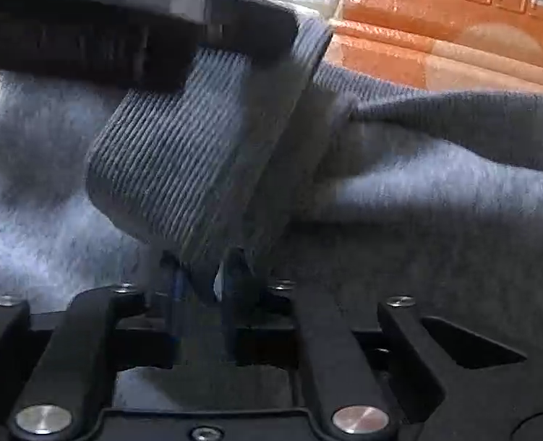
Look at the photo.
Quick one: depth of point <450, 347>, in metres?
Estimated at 0.084 m.
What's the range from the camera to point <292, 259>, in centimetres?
Maybe 16.5 cm.
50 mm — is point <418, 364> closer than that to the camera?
no
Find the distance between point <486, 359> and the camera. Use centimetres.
Depth: 8.0 cm.
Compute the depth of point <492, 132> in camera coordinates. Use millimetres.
Around 175 mm.
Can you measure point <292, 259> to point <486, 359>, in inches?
My estimate is 3.6 in.
